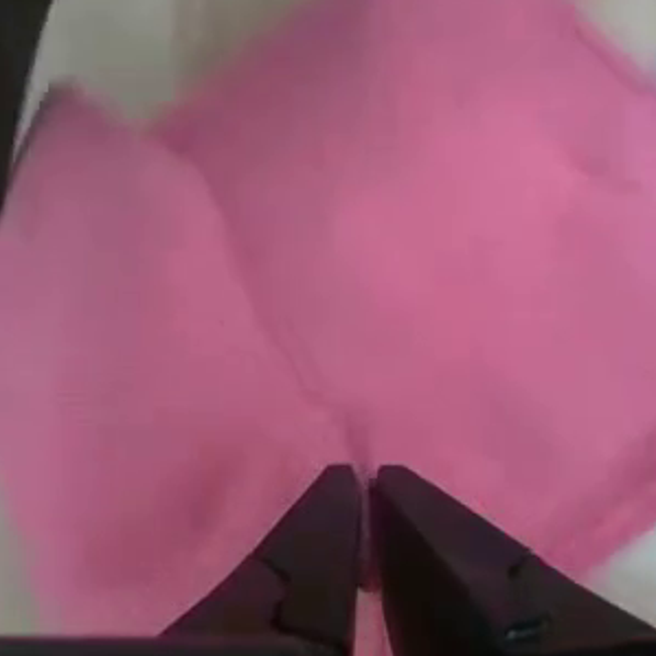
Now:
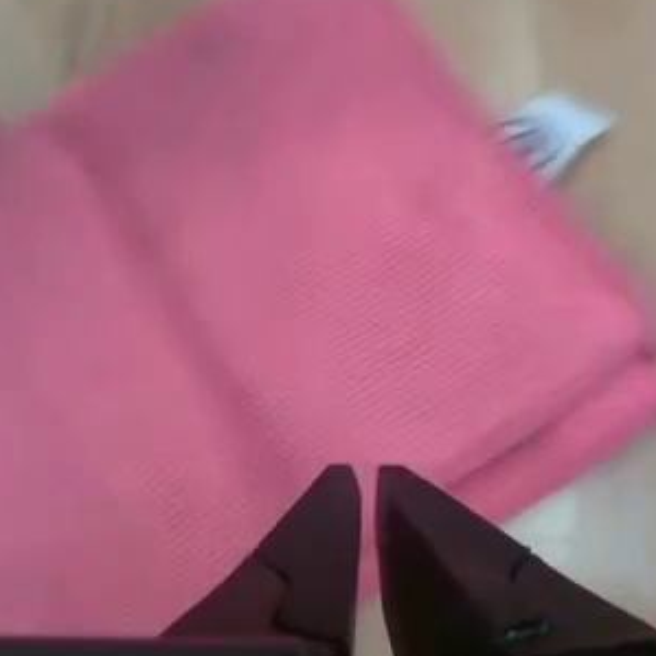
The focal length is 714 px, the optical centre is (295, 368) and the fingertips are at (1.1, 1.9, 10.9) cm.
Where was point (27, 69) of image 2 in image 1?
[146, 65]
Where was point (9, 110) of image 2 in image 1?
[129, 104]
